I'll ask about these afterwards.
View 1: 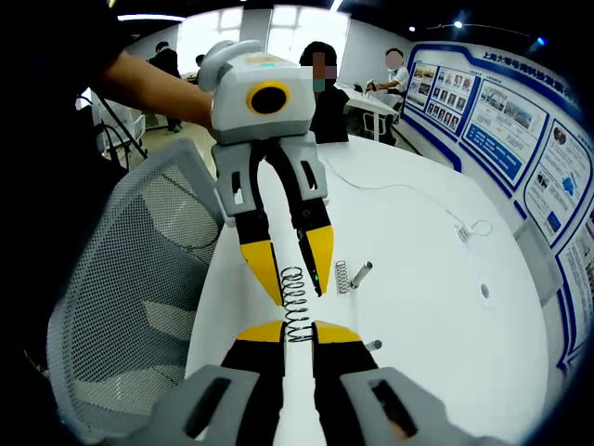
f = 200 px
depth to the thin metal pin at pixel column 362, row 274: 25.5cm
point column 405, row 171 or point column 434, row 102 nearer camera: point column 405, row 171
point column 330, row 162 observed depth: 53.4cm
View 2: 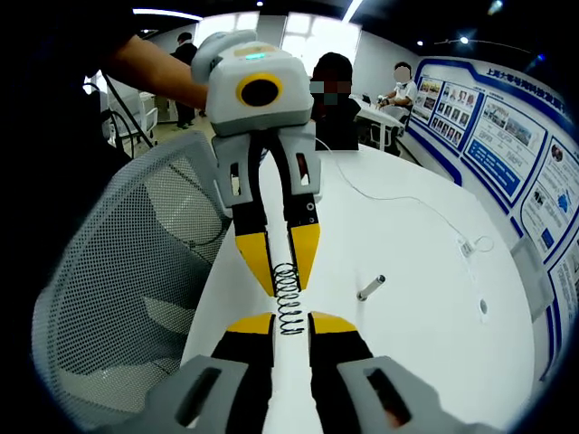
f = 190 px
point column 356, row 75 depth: 311.6cm
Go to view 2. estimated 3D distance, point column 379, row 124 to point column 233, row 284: 239.3cm
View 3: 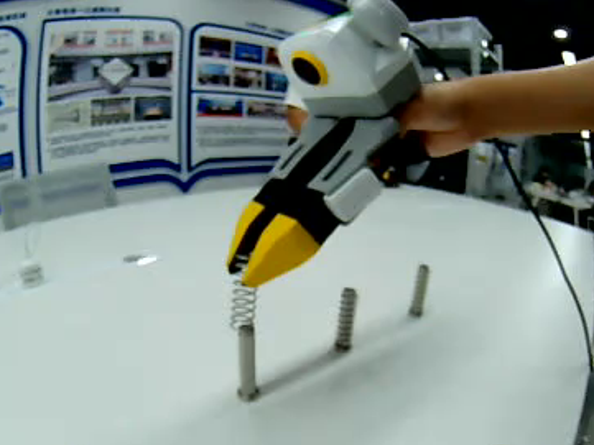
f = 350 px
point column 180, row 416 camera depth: 20.2cm
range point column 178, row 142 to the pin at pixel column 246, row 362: 226.7cm
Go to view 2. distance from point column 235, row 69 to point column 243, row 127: 5.2cm
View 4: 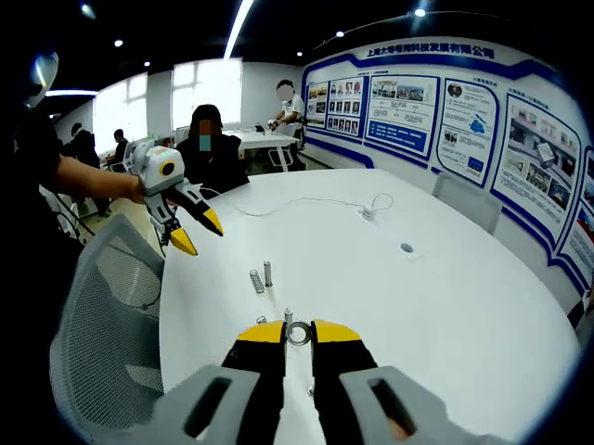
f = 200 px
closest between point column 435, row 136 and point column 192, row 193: point column 192, row 193
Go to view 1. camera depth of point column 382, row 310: 26.1cm
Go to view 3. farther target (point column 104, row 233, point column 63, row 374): point column 104, row 233
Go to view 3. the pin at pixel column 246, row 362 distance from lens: 21.8cm
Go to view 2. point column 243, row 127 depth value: 12.7cm
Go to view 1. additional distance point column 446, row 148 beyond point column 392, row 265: 189.9cm
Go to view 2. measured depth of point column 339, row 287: 26.3cm
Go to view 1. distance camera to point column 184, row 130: 243.0cm
